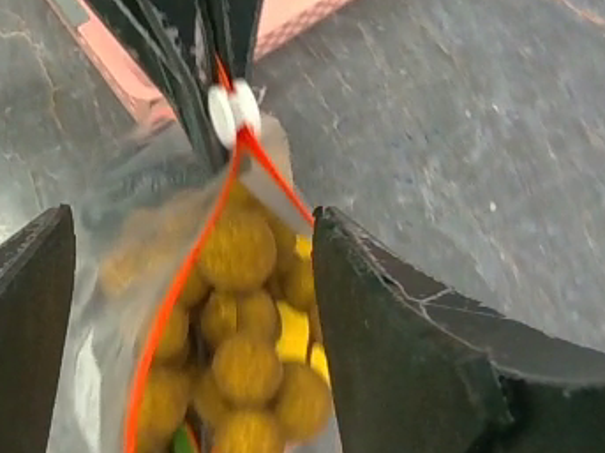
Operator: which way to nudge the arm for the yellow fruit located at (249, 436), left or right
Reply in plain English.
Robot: Aligning the TCP with the yellow fruit located at (249, 436) requires a shift to the right.
